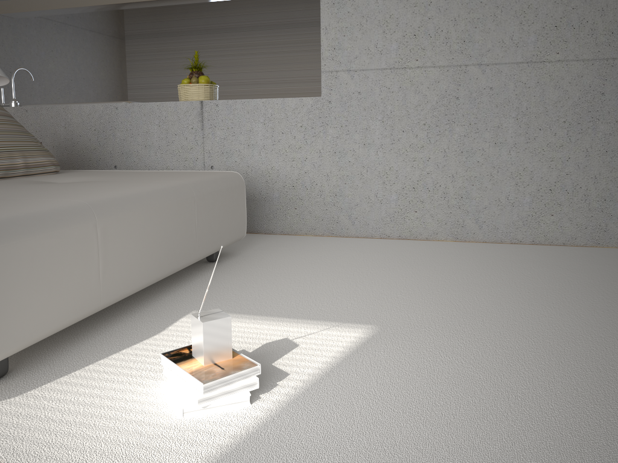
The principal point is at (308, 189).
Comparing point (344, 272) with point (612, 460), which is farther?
point (344, 272)

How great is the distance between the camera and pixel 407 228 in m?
3.75

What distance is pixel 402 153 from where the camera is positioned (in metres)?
3.70

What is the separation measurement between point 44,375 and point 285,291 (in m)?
1.13

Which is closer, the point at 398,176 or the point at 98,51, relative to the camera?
the point at 398,176

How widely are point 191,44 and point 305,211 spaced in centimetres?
546

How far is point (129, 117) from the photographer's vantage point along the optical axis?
4.25m

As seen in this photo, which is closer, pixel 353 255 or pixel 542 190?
pixel 353 255

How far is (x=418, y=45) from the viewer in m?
3.60

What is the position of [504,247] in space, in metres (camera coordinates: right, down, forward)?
(1.26, 0.38, 3.45)

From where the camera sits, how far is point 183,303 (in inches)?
94.6

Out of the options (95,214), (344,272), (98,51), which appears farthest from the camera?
(98,51)

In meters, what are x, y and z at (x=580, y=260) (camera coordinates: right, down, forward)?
(1.57, 0.41, 3.09)

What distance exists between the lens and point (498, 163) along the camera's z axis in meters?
3.54

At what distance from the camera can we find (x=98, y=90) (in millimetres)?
8129

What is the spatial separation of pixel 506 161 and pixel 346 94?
1.17 metres

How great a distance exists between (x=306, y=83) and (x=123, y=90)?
309cm

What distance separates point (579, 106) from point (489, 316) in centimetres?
186

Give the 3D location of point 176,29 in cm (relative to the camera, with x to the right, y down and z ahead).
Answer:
(-211, -253, 849)

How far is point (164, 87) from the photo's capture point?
8656 millimetres

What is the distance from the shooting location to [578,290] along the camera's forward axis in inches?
98.7

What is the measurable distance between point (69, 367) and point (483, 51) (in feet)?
9.81

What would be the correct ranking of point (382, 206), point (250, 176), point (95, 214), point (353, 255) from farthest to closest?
1. point (250, 176)
2. point (382, 206)
3. point (353, 255)
4. point (95, 214)
